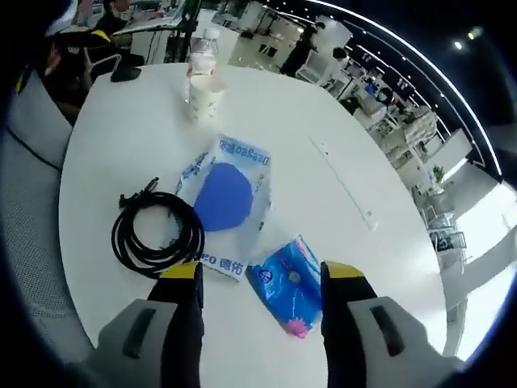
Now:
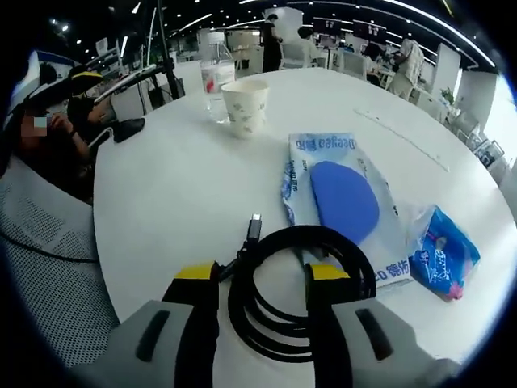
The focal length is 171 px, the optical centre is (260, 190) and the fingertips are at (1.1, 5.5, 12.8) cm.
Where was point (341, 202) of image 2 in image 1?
[217, 197]
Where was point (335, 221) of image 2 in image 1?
[203, 207]
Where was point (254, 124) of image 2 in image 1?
[200, 116]
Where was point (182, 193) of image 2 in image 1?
[130, 144]
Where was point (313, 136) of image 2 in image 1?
[235, 142]
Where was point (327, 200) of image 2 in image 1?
[208, 191]
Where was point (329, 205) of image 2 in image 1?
[207, 195]
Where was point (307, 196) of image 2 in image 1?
[199, 182]
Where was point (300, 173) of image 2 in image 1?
[205, 164]
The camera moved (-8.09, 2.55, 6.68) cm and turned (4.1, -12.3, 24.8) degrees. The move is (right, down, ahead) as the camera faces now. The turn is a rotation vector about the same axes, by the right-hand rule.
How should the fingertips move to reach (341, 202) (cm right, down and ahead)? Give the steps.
In image 1: (217, 197)
Lens distortion: too large to triangulate
Depth: about 16.2 cm
Right of the camera: about 8.3 cm
Down from the camera: about 1.2 cm
Offset = (right, down, depth) - fingertips = (8.3, 1.2, 16.2) - (1.1, 5.5, 12.8) = (7.2, -4.3, 3.4) cm
Between the fingers? no
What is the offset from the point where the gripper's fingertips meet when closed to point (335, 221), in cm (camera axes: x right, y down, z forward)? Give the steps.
In image 1: (203, 207)
Lens distortion: too large to triangulate
Depth: about 15.0 cm
Right of the camera: about 7.1 cm
Down from the camera: about 2.9 cm
Offset = (right, down, depth) - fingertips = (7.1, 2.9, 15.0) - (1.1, 5.5, 12.8) = (6.0, -2.6, 2.2) cm
Between the fingers? no
